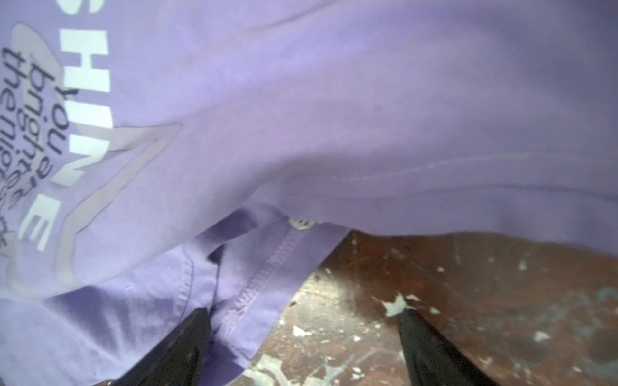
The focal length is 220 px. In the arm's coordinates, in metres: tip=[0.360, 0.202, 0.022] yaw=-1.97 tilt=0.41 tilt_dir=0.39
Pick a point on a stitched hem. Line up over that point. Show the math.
Stitched hem: at (254, 293)
Spot straight below the gripper: (306, 299)
Error right in the picture ≈ -0.025 m
Error up in the picture ≈ 0.000 m
Picture right, in the arm's axes = (cos(yaw), sin(yaw)) = (cos(-1.97), sin(-1.97)) = (-0.389, -0.921)
Picture up, in the arm's axes = (-sin(yaw), cos(yaw)) = (0.921, -0.389)
Move = error right * picture right + error up * picture up = -0.025 * (-0.389, -0.921) + 0.000 * (0.921, -0.389) = (0.010, 0.023) m
Goal = tip + move = (0.360, 0.202) + (0.010, 0.023) = (0.370, 0.225) m
Distance to move = sqrt(0.010^2 + 0.023^2) = 0.025 m
Lined up to begin with (within 0.02 m)? 0.025 >= 0.02, so no
